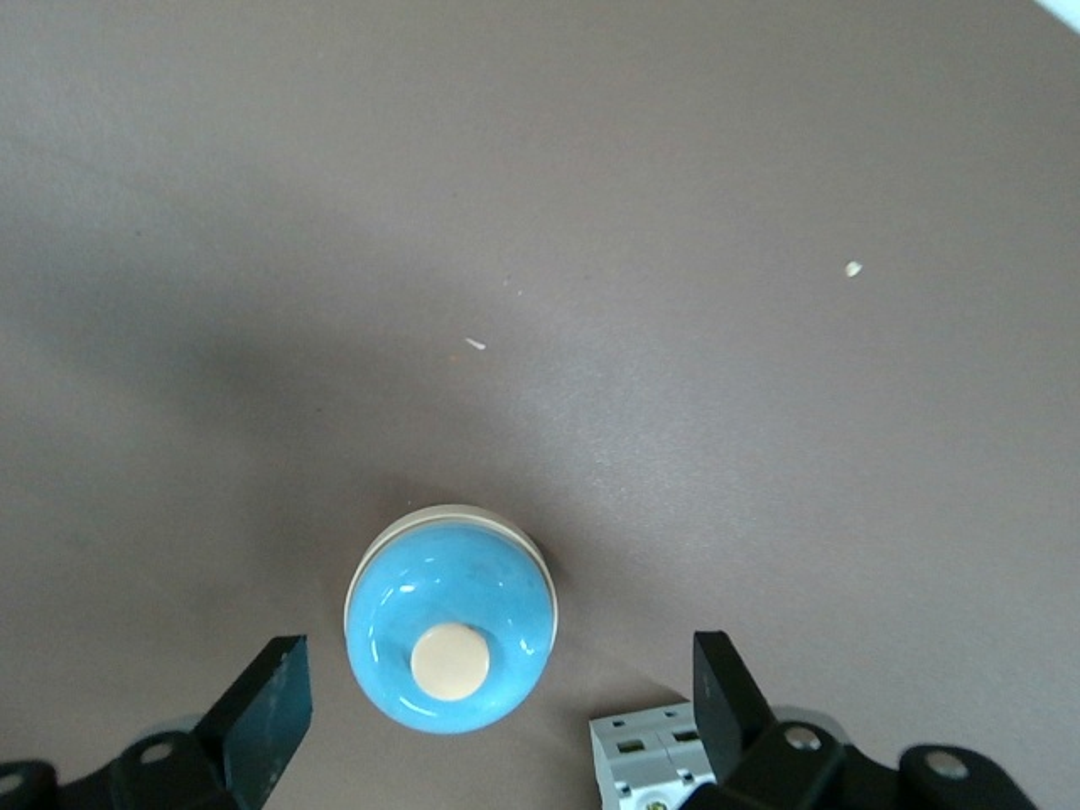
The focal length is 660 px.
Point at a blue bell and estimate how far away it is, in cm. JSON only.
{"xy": [451, 616], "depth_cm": 16.8}
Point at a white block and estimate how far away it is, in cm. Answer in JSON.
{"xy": [650, 751], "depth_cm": 18.7}
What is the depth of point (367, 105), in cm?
19.5
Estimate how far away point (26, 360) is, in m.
0.186
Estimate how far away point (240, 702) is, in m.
0.119
